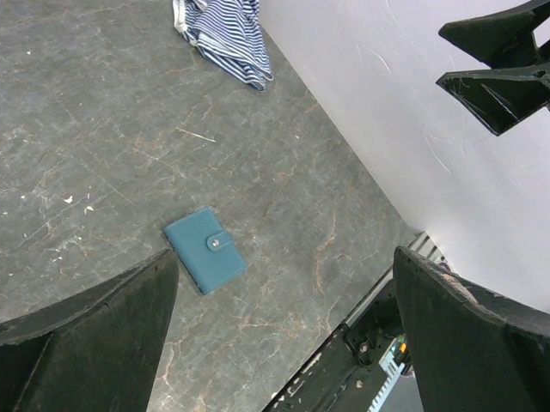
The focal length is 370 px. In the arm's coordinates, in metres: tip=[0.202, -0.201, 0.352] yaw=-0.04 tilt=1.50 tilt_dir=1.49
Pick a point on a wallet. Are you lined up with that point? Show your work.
Wallet: at (203, 244)
Going straight down, the gripper lands at: (110, 384)
Gap right in the image ≈ 0.070 m
Gap up in the image ≈ 0.178 m
Image right, in the arm's axes = (cos(yaw), sin(yaw)) = (cos(-0.04), sin(-0.04)) = (0.999, -0.040)
Image up, in the arm's axes = (-sin(yaw), cos(yaw)) = (0.040, 0.999)
Move = gap right × image right + gap up × image up = 0.070 × (0.999, -0.040) + 0.178 × (0.040, 0.999) = (0.077, 0.175) m
Goal = tip + move = (0.202, -0.201) + (0.077, 0.175) = (0.279, -0.026) m
Distance to move = √(0.077² + 0.175²) = 0.191 m
Lined up (within 0.02 m)? 0.191 ≥ 0.02, so no
